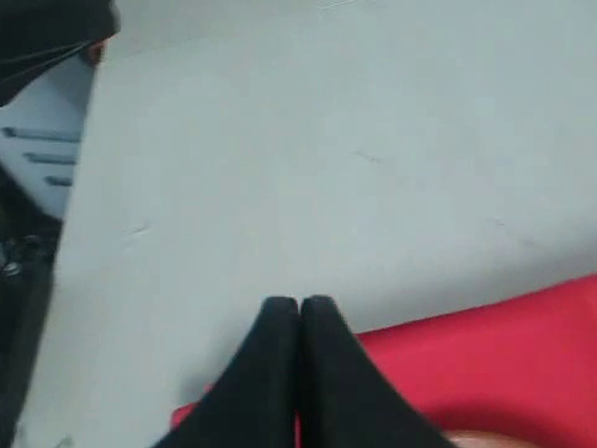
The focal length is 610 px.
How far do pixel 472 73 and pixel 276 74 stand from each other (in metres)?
0.191

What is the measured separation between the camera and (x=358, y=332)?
40.1 cm

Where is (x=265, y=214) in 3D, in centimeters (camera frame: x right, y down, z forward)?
(-2.6, -0.7, 48.1)

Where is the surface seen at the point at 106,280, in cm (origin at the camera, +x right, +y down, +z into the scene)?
(-14.6, 4.2, 46.9)

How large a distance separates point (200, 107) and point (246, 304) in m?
0.245

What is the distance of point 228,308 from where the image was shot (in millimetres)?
431

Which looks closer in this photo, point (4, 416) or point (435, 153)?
point (4, 416)

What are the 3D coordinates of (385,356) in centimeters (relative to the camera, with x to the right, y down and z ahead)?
(5.3, 8.0, 37.8)

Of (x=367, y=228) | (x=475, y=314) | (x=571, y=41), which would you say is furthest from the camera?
(x=571, y=41)

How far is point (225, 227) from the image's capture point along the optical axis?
48.1 cm

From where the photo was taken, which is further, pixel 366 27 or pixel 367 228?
pixel 366 27

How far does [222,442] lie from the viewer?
0.072 meters

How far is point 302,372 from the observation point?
10.3 cm

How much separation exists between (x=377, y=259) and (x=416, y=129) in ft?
0.451

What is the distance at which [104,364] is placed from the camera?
1.378 ft

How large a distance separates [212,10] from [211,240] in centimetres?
36.9

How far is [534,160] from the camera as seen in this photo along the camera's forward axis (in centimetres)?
46.5

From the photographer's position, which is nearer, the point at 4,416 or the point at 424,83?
the point at 4,416

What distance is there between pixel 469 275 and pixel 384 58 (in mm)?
265

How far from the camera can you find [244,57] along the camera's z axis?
0.637 metres

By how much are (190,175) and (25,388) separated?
207 millimetres

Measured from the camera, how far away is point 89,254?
49.1 cm

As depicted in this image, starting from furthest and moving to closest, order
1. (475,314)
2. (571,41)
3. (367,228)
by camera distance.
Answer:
1. (571,41)
2. (367,228)
3. (475,314)
